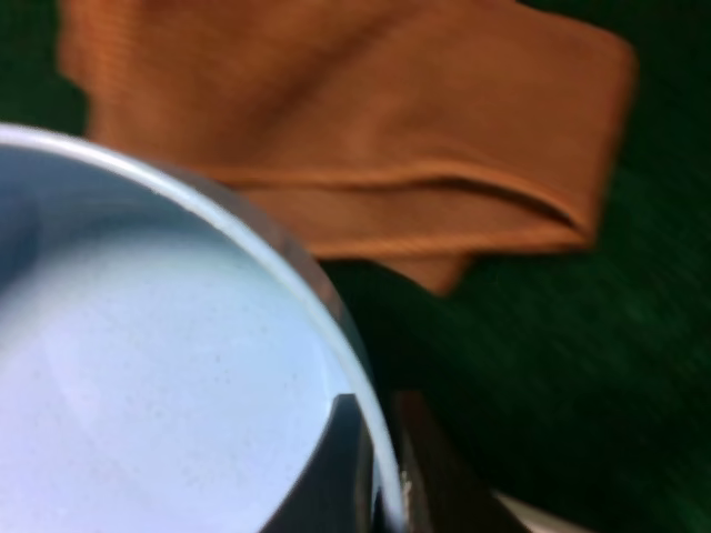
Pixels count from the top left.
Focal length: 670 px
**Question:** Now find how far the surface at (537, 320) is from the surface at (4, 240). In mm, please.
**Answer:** 185 mm

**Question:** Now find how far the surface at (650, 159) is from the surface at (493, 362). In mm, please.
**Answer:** 94 mm

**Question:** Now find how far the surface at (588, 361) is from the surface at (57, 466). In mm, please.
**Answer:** 191 mm

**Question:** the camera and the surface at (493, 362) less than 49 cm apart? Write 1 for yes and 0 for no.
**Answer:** 1

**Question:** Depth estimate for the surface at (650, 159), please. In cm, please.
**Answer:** 24.9 cm

